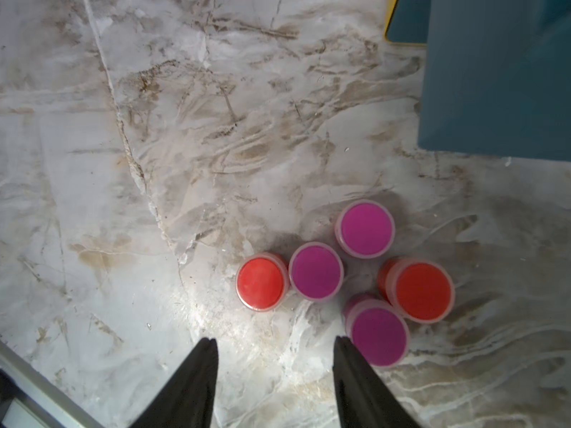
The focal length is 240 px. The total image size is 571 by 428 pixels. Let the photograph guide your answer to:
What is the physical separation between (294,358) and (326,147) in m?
0.149

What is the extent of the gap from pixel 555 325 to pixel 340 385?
169 millimetres

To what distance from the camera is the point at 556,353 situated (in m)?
0.160

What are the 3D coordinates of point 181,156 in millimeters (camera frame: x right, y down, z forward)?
(-89, -46, 201)

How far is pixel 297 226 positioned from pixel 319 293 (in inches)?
2.13

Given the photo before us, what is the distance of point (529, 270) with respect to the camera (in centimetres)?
16.7

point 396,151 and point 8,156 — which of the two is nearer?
point 396,151

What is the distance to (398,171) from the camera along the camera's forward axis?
0.596 feet

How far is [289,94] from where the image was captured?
0.646 ft

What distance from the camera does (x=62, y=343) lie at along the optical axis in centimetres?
19.4

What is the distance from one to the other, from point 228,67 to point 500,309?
265mm

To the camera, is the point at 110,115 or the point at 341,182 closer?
the point at 341,182

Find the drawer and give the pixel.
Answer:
[531, 93]

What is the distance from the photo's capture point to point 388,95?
0.619 feet

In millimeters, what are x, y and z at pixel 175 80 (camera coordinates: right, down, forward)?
(-98, -112, 209)

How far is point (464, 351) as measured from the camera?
16.5 centimetres

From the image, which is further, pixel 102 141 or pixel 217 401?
pixel 102 141

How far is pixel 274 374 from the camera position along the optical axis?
17.5 cm
